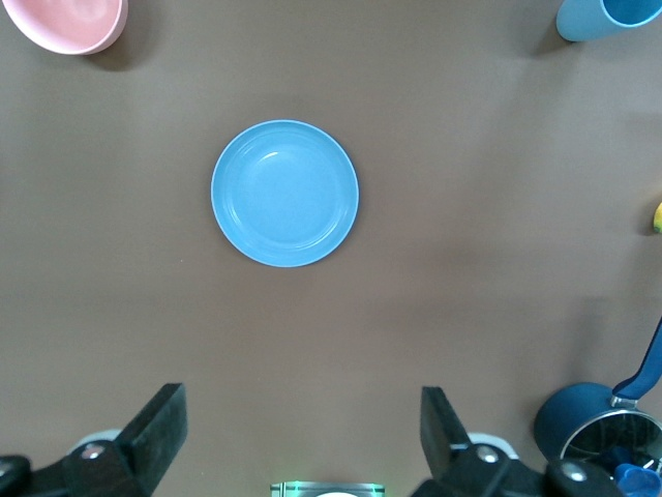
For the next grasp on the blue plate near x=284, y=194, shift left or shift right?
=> left
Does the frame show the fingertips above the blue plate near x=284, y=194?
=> no
